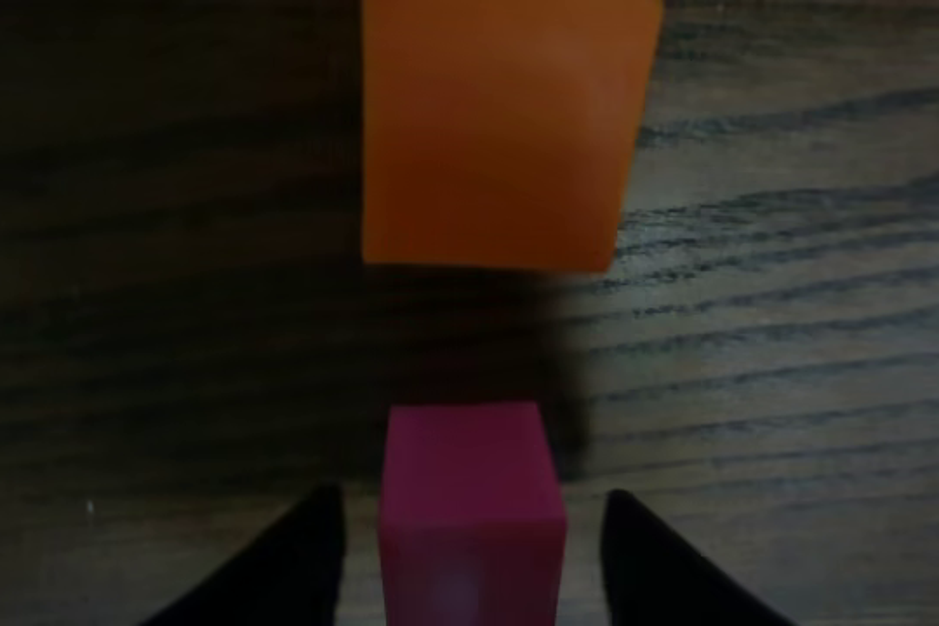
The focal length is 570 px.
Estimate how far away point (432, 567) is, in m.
0.076
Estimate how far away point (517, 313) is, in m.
0.090
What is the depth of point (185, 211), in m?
0.080
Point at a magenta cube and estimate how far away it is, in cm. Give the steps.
Position in the image: (470, 520)
Endpoints: (379, 513), (566, 513)
Size in pixels = 566 - 379 = 187 px
Actual size ≈ 2.5 cm
Depth = focal length × actual size / size in pixels = 570 × 2.5 / 187 = 7.6 cm
